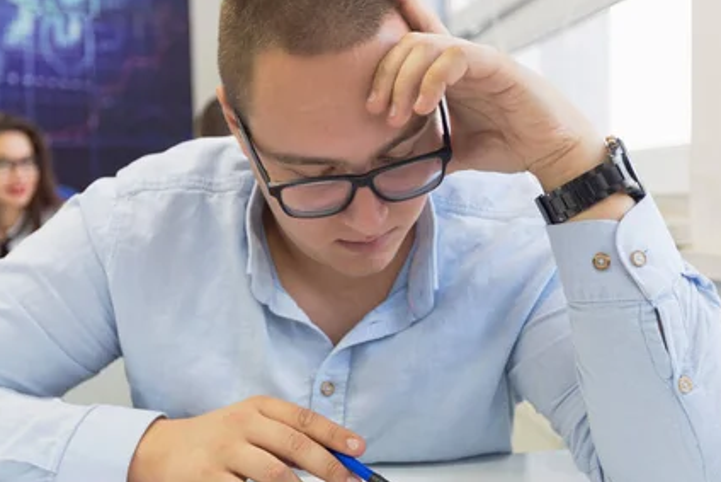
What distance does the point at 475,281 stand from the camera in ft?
3.34

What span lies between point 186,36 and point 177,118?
413mm

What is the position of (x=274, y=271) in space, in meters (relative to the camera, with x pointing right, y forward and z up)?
(-0.09, 1.02, -0.03)

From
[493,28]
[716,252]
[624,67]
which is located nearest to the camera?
[716,252]

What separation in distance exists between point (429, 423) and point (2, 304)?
1.55 ft

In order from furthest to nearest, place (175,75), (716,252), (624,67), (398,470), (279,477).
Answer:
(175,75) > (624,67) > (716,252) > (398,470) > (279,477)

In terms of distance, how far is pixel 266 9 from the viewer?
2.92ft

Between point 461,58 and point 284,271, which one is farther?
point 284,271

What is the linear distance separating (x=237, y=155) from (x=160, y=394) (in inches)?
11.4

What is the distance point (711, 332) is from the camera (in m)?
0.86

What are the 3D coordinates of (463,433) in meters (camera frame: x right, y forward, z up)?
(0.11, 1.01, -0.21)

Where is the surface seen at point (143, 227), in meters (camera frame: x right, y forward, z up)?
(-0.24, 1.04, 0.02)

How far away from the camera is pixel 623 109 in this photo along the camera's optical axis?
6.51ft

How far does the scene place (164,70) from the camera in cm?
466

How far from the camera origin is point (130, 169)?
3.62 ft

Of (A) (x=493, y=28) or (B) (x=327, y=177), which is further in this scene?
(A) (x=493, y=28)

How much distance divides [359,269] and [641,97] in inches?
45.8

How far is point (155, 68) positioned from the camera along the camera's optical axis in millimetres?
4657

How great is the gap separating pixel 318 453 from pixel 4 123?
2.93 metres

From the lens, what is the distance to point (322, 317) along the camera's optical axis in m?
1.02

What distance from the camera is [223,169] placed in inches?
42.9

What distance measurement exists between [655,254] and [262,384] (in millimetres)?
418

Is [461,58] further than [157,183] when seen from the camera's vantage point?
No
